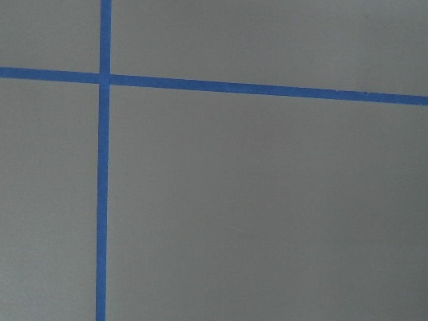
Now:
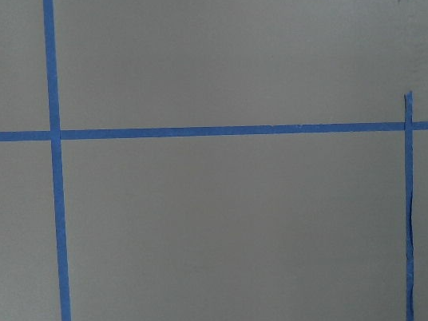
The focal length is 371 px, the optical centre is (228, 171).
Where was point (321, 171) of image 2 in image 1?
[383, 145]
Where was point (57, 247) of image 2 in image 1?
[98, 200]
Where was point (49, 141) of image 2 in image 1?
[97, 85]
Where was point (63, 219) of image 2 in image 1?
[106, 170]
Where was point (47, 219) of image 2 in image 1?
[89, 169]
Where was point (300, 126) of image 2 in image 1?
[367, 94]
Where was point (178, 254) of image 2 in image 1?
[223, 219]
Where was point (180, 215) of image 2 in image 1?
[229, 179]
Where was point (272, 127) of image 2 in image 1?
[337, 92]
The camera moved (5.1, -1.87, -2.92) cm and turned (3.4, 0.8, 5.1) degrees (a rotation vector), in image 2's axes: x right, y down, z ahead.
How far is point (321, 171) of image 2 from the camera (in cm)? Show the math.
Same point in image 1: (383, 145)
Lens distortion: small
Corrected for the turn = (383, 145) rotated by (-3.4, -0.8, -5.1) degrees = (375, 154)
Parallax in x = 375 - 321 = 54 px
Pixels from centre = 375 - 228 = 147 px
Depth = (focal length × move right - pixels from centre × move ahead) / parallax = (371 × 5.1 - 147 × (-2.92)) / 54 = (1892.1 - (-429.24)) / 54 = 2321.34 / 54 = 43.0 cm
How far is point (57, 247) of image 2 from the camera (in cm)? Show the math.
Same point in image 1: (98, 200)
Lens distortion: small
Corrected for the turn = (98, 200) rotated by (-3.4, -0.8, -5.1) degrees = (95, 234)
Parallax in x = 95 - 57 = 38 px
Pixels from centre = 95 - 228 = -133 px
Depth = (focal length × move right - pixels from centre × move ahead) / parallax = (371 × 5.1 - (-133) × (-2.92)) / 38 = (1892.1 - 388.36) / 38 = 1503.74 / 38 = 39.6 cm
